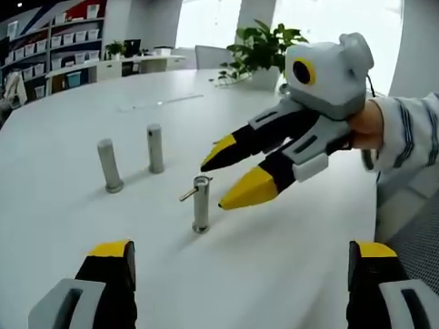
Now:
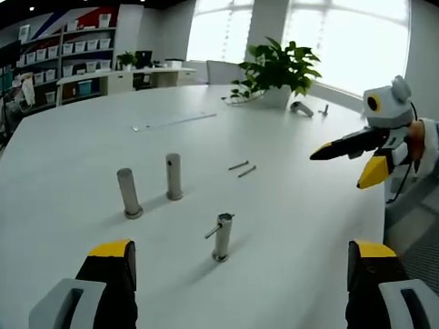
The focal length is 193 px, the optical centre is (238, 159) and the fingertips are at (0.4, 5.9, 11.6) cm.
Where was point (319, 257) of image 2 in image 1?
[310, 230]
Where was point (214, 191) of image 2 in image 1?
[196, 163]
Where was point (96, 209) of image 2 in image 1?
[79, 186]
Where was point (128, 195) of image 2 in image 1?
[109, 170]
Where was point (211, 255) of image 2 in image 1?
[191, 227]
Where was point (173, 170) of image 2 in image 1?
[154, 141]
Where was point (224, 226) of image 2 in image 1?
[202, 191]
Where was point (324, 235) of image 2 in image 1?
[315, 208]
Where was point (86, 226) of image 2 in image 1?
[68, 204]
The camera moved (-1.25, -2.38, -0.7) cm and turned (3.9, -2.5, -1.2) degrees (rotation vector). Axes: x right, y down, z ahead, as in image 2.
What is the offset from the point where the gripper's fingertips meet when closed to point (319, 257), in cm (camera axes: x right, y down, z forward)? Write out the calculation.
Same point in image 1: (310, 230)
Lens distortion: too large to triangulate
Estimated depth ≈ 20.4 cm
Right of the camera ≈ 10.2 cm
Down from the camera ≈ 12.3 cm
Offset = (right, down, depth) − fingertips = (10.2, 12.3, 20.4) − (0.4, 5.9, 11.6) = (9.8, 6.4, 8.8) cm
Between the fingers? no
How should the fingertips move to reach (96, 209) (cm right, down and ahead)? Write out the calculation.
Same point in image 1: (79, 186)
Lens distortion: too large to triangulate
Estimated depth ≈ 20.9 cm
Right of the camera ≈ -19.8 cm
Down from the camera ≈ 6.9 cm
Offset = (right, down, depth) − fingertips = (-19.8, 6.9, 20.9) − (0.4, 5.9, 11.6) = (-20.2, 1.0, 9.3) cm
Between the fingers? no
